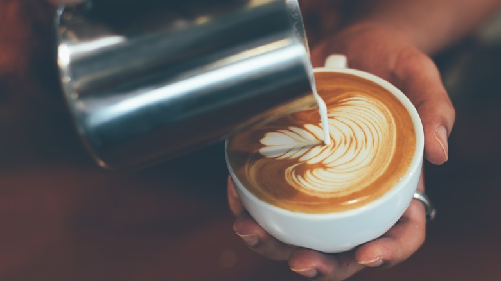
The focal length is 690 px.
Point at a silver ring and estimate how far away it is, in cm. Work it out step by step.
Position in the image: (426, 204)
Edge pixels: (417, 190), (434, 218)
Apparent size = √((434 − 417)² + (218 − 190)²) = 33 px
Real size ≈ 2.0 cm
Distance = focal length × real size / apparent size = 690 × 2.0 / 33 = 41.8 cm
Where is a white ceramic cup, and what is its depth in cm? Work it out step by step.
Position in the image: (347, 220)
Edge pixels: (288, 243), (419, 118)
Apparent size = √((419 − 288)² + (243 − 118)²) = 181 px
Real size ≈ 8.8 cm
Distance = focal length × real size / apparent size = 690 × 8.8 / 181 = 33.5 cm
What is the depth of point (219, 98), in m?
0.293
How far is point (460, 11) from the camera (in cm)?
53.2
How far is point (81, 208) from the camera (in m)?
0.526
